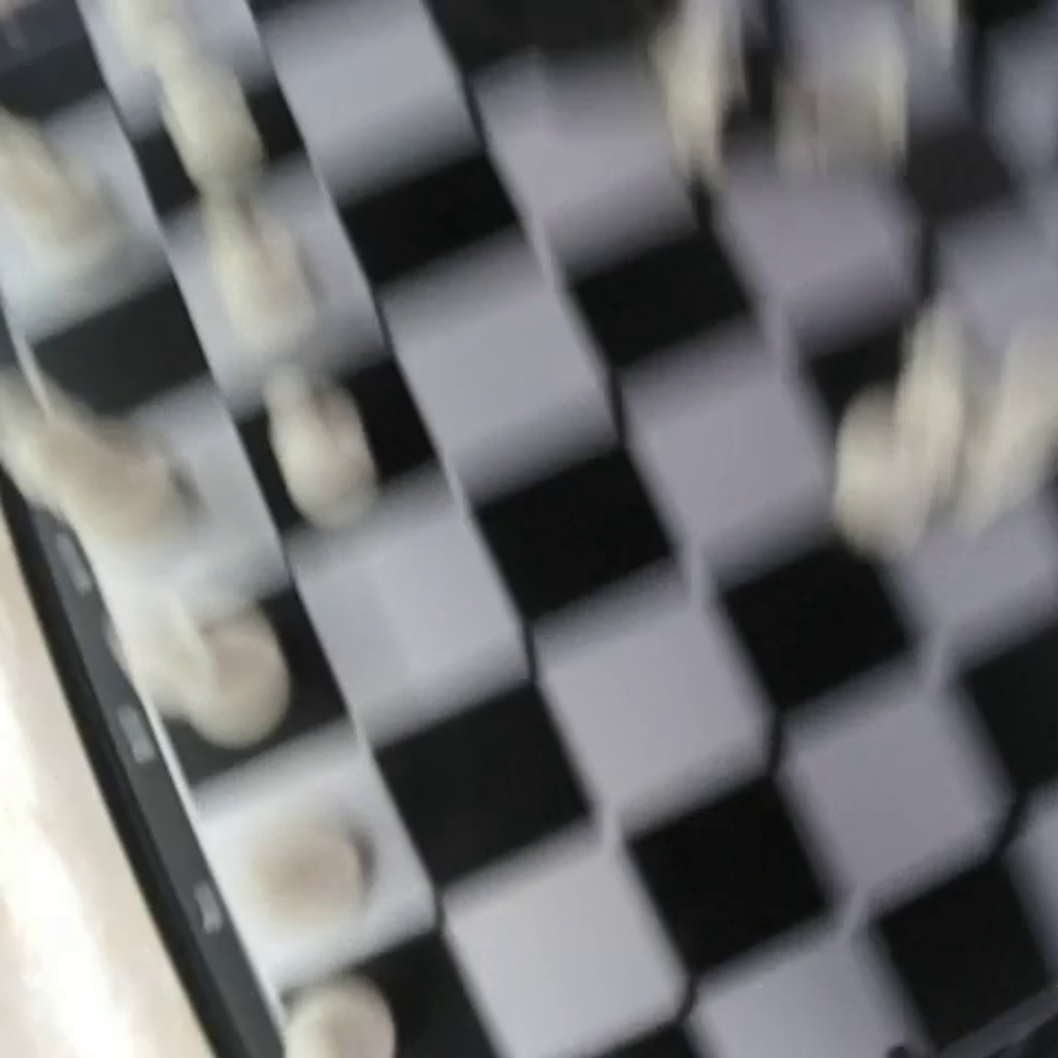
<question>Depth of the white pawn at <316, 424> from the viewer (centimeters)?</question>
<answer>19.6cm</answer>
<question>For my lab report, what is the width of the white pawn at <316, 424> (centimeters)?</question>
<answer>1.7cm</answer>
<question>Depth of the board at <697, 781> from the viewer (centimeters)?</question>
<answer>19.2cm</answer>
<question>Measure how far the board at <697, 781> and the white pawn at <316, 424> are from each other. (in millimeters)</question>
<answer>92mm</answer>
